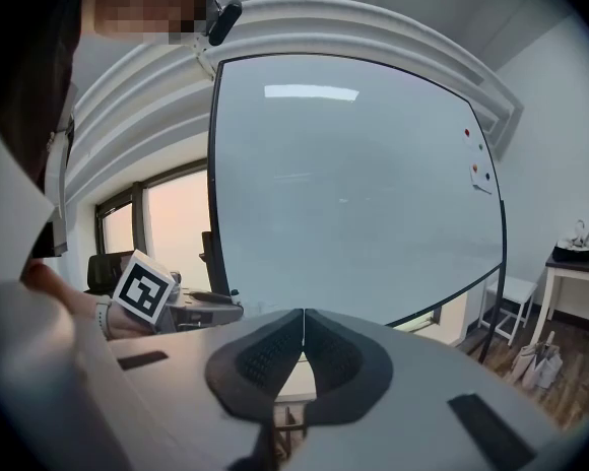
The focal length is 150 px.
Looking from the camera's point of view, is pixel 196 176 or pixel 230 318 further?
pixel 196 176

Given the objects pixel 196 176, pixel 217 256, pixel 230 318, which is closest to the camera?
pixel 230 318

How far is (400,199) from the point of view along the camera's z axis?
34.7 centimetres

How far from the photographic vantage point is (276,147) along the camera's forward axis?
0.334m

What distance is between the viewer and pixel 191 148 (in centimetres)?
86.9

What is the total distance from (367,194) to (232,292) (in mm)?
365

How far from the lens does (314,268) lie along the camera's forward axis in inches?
13.37

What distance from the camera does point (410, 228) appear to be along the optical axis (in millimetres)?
349

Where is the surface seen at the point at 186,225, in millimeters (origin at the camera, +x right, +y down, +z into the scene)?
(-886, -80, 1130)

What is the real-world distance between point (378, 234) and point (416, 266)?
0.532ft

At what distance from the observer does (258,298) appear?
334mm

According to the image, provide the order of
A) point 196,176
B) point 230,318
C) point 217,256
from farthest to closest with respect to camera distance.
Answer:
point 196,176, point 217,256, point 230,318

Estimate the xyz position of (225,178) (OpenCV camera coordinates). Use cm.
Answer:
(-15.9, -13.2, 33.0)

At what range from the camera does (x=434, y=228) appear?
13.83 inches

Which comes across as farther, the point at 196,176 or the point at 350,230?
the point at 196,176

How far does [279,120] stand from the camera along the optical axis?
333 millimetres

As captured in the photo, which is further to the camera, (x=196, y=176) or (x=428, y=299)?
(x=196, y=176)

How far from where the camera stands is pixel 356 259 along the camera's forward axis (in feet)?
1.127

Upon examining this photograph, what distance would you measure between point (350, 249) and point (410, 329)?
1397 mm

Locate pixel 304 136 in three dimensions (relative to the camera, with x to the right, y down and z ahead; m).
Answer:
(0.020, -0.241, 0.336)

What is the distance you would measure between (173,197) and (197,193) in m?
0.255

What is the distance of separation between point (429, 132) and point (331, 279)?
1.916 feet

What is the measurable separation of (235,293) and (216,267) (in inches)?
3.83
